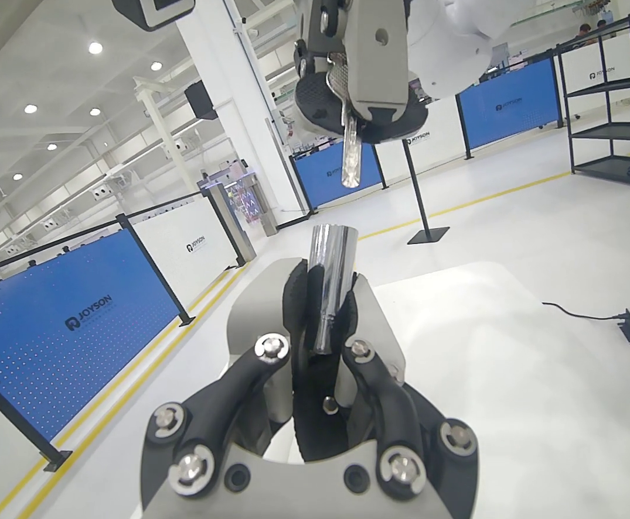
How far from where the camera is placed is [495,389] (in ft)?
1.073

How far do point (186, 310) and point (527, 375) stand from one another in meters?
3.071

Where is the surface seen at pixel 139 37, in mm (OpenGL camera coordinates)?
(-2869, 3663, -4460)

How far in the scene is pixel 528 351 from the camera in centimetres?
35.7

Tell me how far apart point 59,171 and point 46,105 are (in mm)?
1388

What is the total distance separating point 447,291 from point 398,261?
178.6 cm

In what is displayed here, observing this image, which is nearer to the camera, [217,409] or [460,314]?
[217,409]

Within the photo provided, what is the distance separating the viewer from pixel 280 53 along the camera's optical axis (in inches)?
230.98

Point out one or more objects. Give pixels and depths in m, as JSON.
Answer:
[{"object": "key", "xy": [350, 157], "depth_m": 0.119}, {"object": "lock", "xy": [331, 261], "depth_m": 0.114}]

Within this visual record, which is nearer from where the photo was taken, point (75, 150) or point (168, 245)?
point (168, 245)

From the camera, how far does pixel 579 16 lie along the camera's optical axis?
5.032 m

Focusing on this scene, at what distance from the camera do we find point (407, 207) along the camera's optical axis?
355.0 cm

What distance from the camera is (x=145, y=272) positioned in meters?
2.467

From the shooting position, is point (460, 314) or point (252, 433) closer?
point (252, 433)

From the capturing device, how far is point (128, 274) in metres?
2.307

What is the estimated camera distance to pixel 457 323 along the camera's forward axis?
1.496 ft

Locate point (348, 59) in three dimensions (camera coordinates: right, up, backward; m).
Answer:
(0.013, 0.078, -0.113)

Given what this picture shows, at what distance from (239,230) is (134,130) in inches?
144.25
